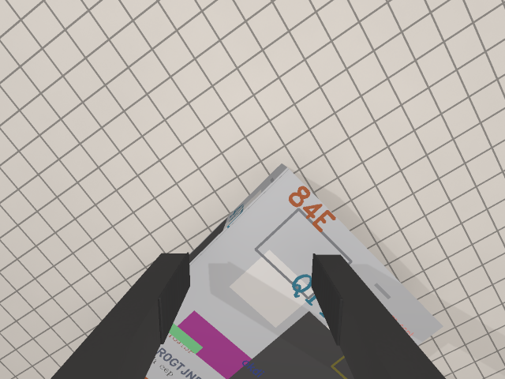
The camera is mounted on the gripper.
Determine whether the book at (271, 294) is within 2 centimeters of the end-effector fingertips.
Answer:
no
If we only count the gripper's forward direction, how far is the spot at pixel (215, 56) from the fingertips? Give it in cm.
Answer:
Approx. 4.1 centimeters.
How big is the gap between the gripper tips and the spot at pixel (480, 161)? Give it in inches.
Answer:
Close to 6.5 inches.
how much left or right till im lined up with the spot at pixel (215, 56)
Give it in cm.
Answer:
My estimate is 2.2 centimeters left.
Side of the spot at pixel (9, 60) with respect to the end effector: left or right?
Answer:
The spot at pixel (9, 60)? left.
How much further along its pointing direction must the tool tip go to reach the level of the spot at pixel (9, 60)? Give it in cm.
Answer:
4.2 centimeters in the pointing direction.
